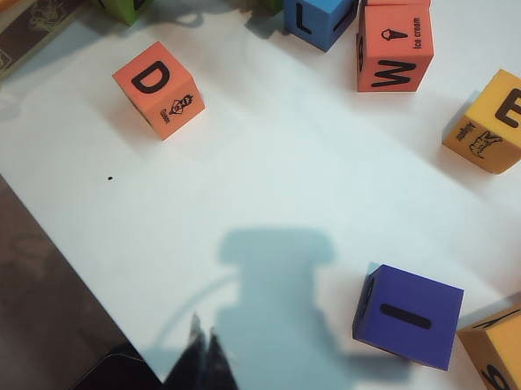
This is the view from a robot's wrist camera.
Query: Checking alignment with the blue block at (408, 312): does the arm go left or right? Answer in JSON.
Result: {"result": "right"}
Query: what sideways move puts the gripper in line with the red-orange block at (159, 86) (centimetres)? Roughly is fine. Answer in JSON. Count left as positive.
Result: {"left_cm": 7}
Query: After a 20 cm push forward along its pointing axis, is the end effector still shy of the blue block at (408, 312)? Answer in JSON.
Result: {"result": false}
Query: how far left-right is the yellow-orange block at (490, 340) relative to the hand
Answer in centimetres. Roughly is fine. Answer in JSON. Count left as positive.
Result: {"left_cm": -16}
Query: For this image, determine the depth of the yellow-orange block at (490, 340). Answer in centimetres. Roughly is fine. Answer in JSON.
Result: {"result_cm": 24}
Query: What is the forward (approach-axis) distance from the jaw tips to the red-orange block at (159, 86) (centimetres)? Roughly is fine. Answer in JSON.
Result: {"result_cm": 26}
